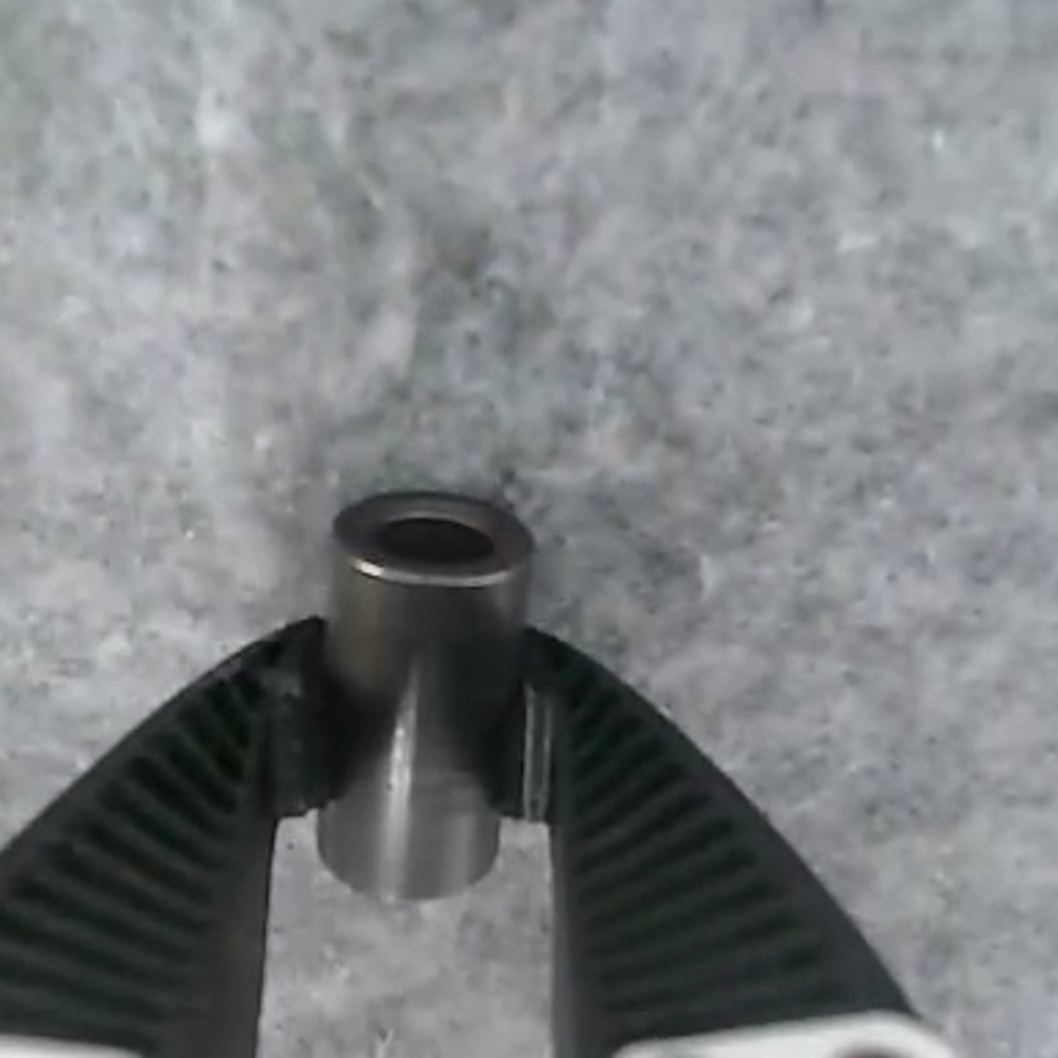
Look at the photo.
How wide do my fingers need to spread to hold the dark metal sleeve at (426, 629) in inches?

0.6

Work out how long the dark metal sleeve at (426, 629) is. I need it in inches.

1.5

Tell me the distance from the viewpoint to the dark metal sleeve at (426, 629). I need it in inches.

4.2

